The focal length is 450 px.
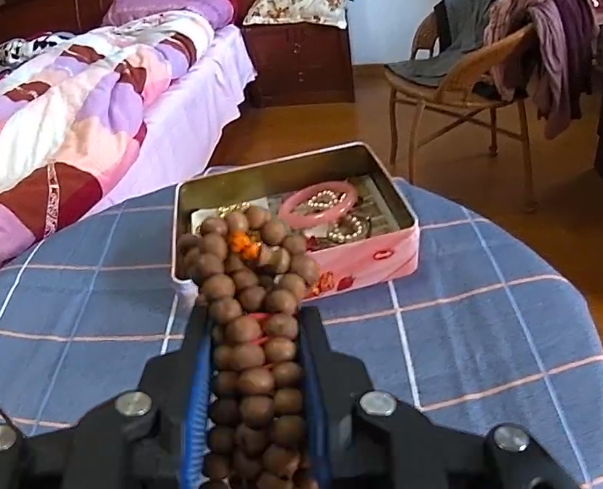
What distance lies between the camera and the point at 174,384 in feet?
0.273

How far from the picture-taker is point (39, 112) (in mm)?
900

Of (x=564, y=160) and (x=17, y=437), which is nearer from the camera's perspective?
(x=17, y=437)

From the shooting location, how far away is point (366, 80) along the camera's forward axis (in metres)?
2.453

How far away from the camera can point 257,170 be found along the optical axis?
448 mm

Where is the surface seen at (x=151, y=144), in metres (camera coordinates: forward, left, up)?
(1.120, 0.397, 0.264)

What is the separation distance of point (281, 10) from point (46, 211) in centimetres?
171.1

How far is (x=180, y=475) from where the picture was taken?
0.213ft

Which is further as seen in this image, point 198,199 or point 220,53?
point 220,53

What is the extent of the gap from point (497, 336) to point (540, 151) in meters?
1.670

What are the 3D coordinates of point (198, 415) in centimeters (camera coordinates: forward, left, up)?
(8.2, 1.9, -3.4)

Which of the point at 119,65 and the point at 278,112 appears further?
the point at 278,112

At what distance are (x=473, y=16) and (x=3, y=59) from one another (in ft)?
7.671

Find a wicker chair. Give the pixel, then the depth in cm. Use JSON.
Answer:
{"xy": [458, 104], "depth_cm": 114.2}

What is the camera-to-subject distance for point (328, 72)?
2136 mm

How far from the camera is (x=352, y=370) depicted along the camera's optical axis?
0.302 feet

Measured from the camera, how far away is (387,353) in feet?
1.023

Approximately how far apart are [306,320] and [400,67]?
1.418 metres
